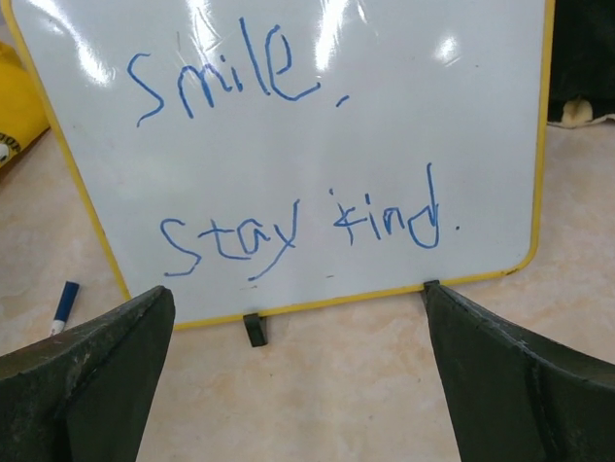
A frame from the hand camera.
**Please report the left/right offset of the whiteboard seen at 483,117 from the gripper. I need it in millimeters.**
right 127mm

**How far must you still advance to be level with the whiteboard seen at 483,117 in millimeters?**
179mm

